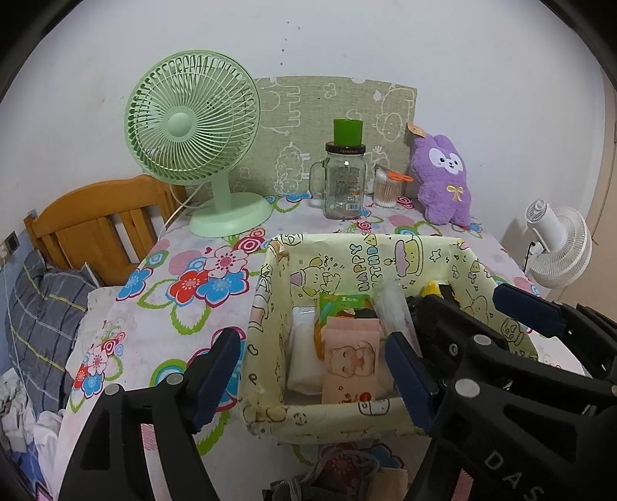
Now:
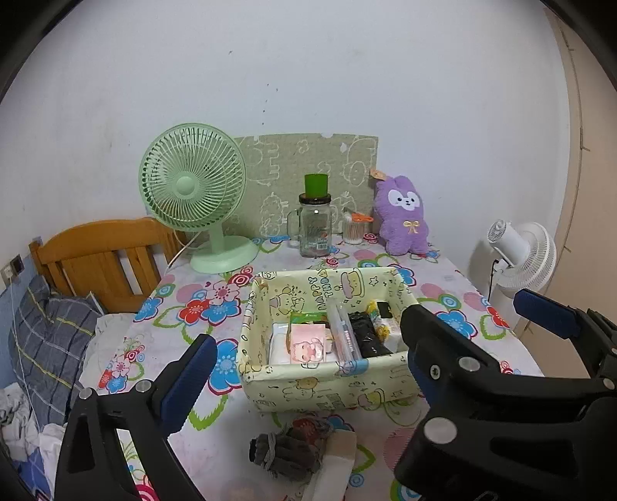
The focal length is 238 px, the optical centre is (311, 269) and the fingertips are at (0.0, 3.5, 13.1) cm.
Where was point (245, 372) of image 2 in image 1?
[256, 421]
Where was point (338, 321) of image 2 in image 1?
[396, 313]
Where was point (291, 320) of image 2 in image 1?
[321, 306]
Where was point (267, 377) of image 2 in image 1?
[296, 430]
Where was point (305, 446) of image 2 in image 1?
[343, 498]
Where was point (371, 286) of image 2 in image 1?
[431, 262]
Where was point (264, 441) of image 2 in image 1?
[284, 494]
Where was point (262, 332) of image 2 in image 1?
[279, 328]
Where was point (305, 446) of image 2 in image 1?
[343, 497]
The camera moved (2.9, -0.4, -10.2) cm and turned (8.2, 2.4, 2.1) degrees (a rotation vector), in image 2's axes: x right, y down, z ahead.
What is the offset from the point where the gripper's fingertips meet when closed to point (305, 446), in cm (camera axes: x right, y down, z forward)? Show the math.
Same point in image 1: (343, 498)
Lens distortion: too large to triangulate
Estimated depth ≈ 18.1 cm
Right of the camera ≈ -0.5 cm
Down from the camera ≈ 16.9 cm
Offset = (right, down, depth) − fingertips = (-0.5, 16.9, 18.1) − (0.0, 3.5, 13.1) = (-0.5, 13.4, 5.0) cm
If I closed now, would that point be between the fingertips? no
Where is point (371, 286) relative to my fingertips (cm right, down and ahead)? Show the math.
Same point in image 1: (431, 262)
Lens distortion: too large to triangulate
Estimated depth ≈ 32.5 cm
Right of the camera ≈ 8.5 cm
Down from the camera ≈ 2.4 cm
Offset = (right, down, depth) − fingertips = (8.5, 2.4, 32.5) − (0.0, 3.5, 13.1) = (8.5, -1.1, 19.4) cm
If I closed now, would that point be between the fingertips? no
